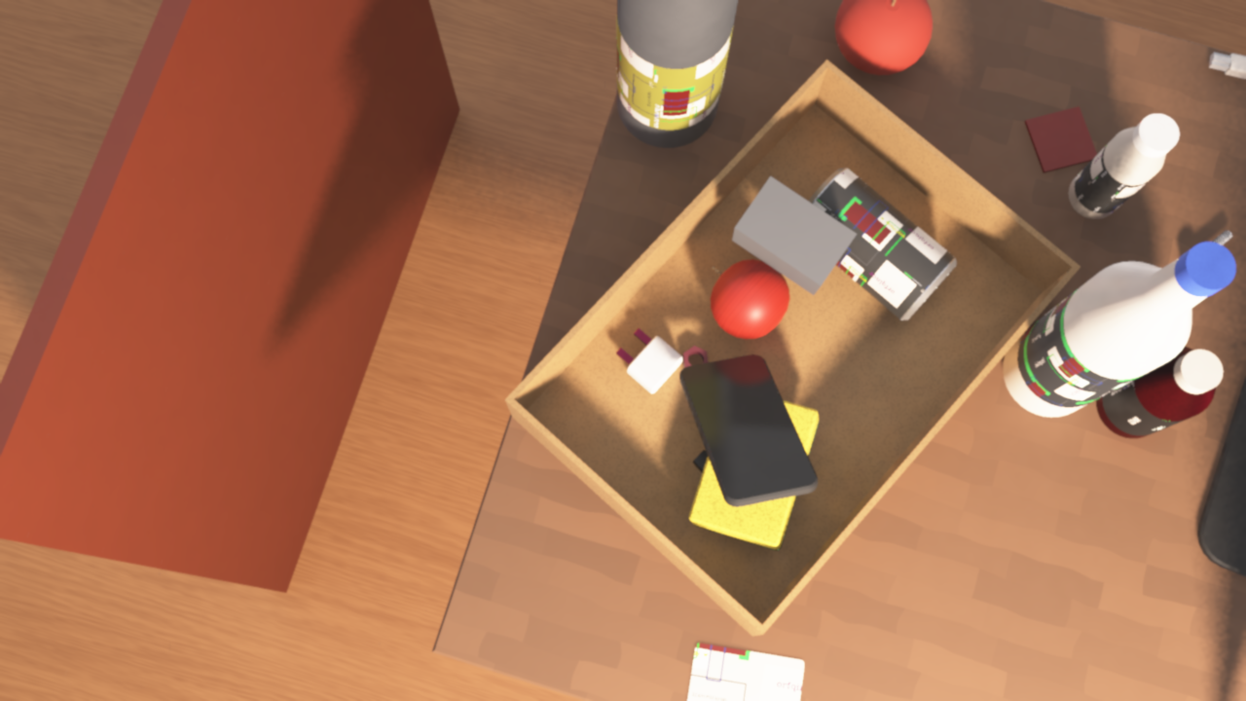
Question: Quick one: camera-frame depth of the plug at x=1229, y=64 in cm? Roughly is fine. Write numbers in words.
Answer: one hundred thirteen centimetres

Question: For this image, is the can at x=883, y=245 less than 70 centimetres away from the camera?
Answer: no

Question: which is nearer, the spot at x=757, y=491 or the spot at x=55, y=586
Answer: the spot at x=757, y=491

